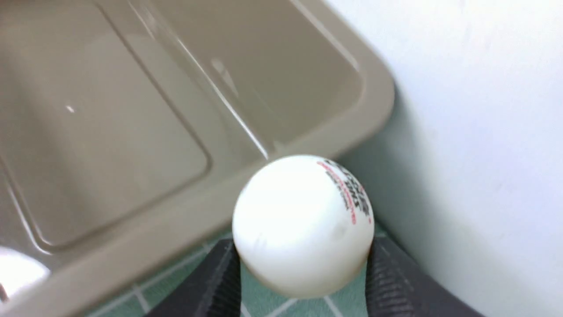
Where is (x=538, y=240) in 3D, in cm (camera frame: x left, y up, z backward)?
(-9.8, -2.9, -15.8)

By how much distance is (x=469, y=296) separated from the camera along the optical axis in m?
0.209

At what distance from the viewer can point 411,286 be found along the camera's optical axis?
8.6 centimetres

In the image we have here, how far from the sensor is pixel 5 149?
0.210m

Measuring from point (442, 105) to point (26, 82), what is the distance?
0.750ft

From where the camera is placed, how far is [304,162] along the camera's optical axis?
4.51 inches

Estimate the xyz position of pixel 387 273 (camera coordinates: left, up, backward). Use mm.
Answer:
(-23, -26, -96)

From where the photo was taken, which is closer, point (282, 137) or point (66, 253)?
point (66, 253)

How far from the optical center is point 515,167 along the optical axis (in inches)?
5.97

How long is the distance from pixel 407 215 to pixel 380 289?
128 millimetres

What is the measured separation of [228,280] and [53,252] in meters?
0.127

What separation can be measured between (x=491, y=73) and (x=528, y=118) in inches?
0.78

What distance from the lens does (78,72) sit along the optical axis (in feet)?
0.797

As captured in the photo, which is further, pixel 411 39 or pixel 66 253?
pixel 66 253

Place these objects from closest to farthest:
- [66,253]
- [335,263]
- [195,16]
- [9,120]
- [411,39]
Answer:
1. [335,263]
2. [411,39]
3. [66,253]
4. [9,120]
5. [195,16]

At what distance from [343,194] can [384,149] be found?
110 millimetres

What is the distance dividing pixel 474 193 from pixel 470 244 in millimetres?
32

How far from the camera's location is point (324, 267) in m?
0.099

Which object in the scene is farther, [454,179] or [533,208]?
[454,179]

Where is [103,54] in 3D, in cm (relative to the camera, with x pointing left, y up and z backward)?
(11.8, 7.0, -25.3)

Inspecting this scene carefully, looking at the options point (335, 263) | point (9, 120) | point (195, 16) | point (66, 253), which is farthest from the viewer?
point (195, 16)

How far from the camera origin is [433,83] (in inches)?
6.50

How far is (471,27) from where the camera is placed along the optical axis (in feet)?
0.458
